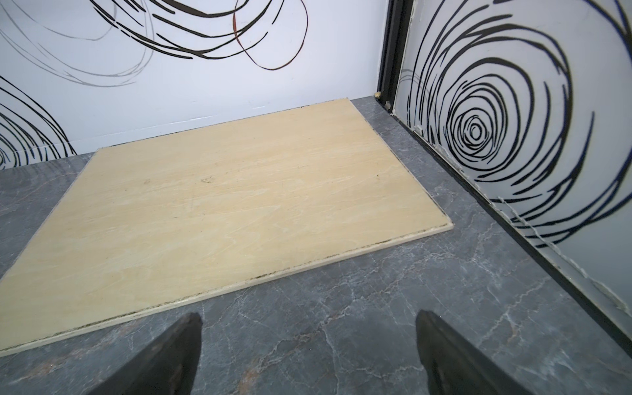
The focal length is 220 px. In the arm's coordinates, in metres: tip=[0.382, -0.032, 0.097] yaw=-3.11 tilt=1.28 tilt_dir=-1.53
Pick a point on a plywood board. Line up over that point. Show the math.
Plywood board: at (189, 216)
Going straight down, the gripper lands at: (318, 372)
Error right in the image ≈ -0.146 m
Error up in the image ≈ 0.138 m
Image right, in the arm's axes = (cos(yaw), sin(yaw)) = (cos(-3.11), sin(-3.11)) = (-1.000, -0.032)
Image up, in the arm's axes = (-sin(yaw), cos(yaw)) = (0.032, -1.000)
Move = error right · image right + error up · image up = -0.146 · (-1.000, -0.032) + 0.138 · (0.032, -1.000) = (0.150, -0.133) m
Goal = tip + move = (0.382, -0.032) + (0.150, -0.133) = (0.532, -0.165) m
Length of the move = √(0.150² + (-0.133)²) = 0.200 m
Lined up before moving (within 0.02 m)? 0.200 ≥ 0.02, so no
